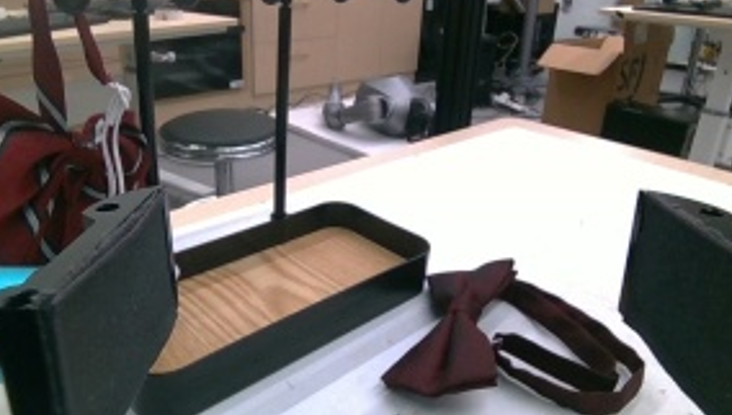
**Question:** Please determine how far apart the spot at x=29, y=158 and pixel x=439, y=341 are. Report lengths in cm. Digits only.
**Answer:** 20.8

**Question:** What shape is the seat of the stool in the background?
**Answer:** The stool's seat is round.

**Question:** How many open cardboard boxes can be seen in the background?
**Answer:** There is one open cardboard box in the background.

**Question:** Say which is more distant from the camera: pixel x=686, y=91 or pixel x=161, y=9.
**Answer:** pixel x=686, y=91

**Question:** From where the camera is, is pixel x=439, y=341 the more distant one compared to the spot at x=29, y=158?
**Answer:** yep

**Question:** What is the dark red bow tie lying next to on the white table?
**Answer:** a black-rimmed tray with a wooden base

